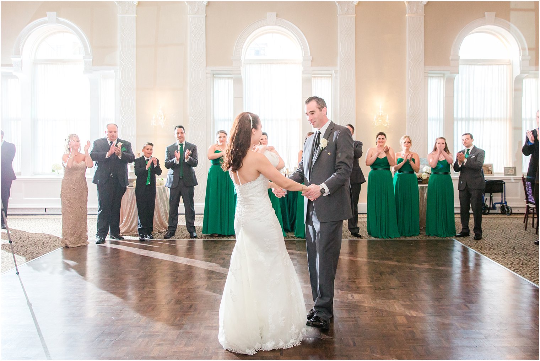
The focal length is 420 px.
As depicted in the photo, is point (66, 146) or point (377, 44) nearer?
point (66, 146)

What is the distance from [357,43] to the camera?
9891 mm

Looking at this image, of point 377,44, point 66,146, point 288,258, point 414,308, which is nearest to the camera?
point 288,258

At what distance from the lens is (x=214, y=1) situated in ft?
32.3

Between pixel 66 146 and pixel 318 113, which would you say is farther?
pixel 66 146

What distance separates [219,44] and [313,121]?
7512 mm

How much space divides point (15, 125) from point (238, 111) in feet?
18.8

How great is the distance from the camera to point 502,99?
10.4 m

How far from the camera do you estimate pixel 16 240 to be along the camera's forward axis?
666cm

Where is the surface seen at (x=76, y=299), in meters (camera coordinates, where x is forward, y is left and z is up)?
(3.76, 1.75, -1.07)

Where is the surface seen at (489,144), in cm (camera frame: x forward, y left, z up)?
(1048, -553, 92)

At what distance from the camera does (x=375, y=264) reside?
498 cm

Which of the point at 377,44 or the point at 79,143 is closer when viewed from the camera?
the point at 79,143

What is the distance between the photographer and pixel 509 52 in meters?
10.3

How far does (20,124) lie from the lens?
10.6 m

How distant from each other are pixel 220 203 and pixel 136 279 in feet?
8.29

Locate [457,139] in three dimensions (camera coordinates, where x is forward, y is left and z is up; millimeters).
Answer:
(10422, -4699, 1027)

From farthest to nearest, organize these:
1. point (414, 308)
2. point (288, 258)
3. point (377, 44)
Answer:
point (377, 44) > point (414, 308) > point (288, 258)

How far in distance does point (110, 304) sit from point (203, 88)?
279 inches

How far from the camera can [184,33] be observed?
9906 mm

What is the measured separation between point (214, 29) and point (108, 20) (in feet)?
8.40

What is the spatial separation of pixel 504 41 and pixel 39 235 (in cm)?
1111

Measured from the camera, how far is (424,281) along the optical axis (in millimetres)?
4250
